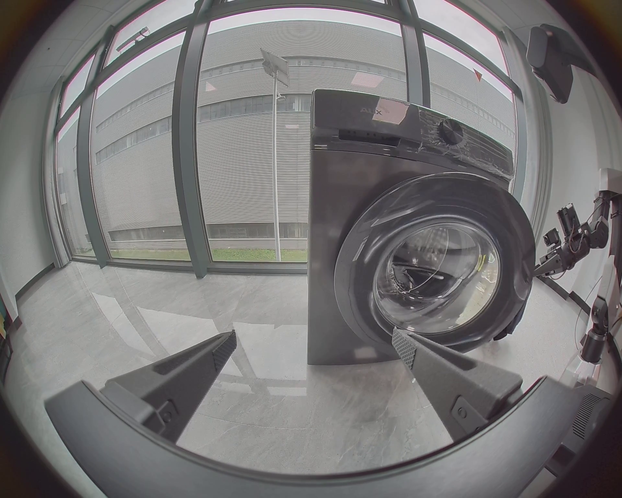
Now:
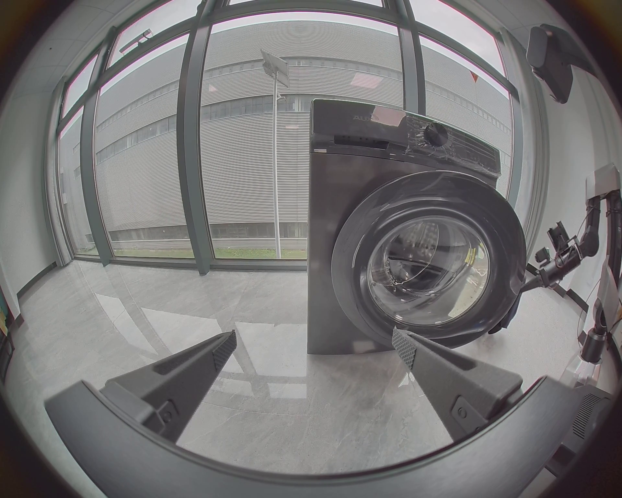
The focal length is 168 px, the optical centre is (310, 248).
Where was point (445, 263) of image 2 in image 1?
[455, 270]
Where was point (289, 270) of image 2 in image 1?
[288, 274]
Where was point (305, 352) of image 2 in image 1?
[305, 363]
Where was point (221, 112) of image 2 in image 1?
[221, 112]
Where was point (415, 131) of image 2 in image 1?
[428, 127]
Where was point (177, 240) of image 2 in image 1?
[176, 240]
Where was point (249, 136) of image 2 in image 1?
[247, 134]
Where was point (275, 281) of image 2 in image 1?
[274, 285]
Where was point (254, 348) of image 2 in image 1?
[252, 357]
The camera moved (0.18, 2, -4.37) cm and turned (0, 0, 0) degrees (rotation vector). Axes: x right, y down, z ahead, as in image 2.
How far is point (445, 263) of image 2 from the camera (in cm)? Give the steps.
Match in image 1: (455, 270)
Lens distortion: too large to triangulate
Depth by eye ~ 44.0 cm
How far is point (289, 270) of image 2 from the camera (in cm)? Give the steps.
Match in image 1: (288, 274)
Lens distortion: small
With the camera's turn undone = (288, 274) rotated by (0, 0, 0) degrees = (288, 274)
Shift in y = 274 - 270 = 4 px, too small to triangulate
Depth by eye ~ 125.0 cm
